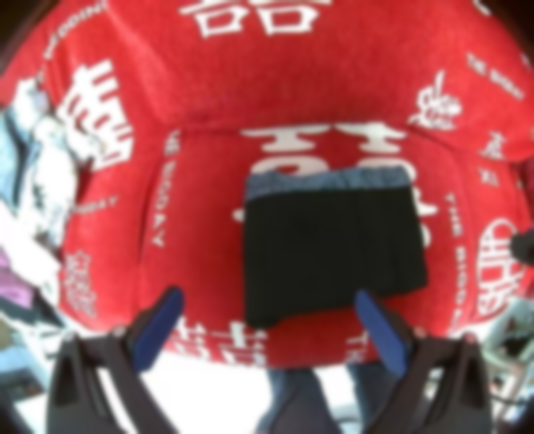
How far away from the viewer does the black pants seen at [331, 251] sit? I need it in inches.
10.0
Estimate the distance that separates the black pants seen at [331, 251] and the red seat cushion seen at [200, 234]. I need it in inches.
8.8
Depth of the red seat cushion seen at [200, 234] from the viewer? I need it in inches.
13.9
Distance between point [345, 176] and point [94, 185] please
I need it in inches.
23.5
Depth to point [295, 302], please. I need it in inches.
9.8
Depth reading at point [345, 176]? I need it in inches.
10.7
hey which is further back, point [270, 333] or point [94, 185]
point [94, 185]
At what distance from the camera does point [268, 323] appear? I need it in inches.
10.3
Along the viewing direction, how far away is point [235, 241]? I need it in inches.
13.5
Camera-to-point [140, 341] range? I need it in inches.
2.6
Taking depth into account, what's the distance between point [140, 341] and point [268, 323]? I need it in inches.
8.6
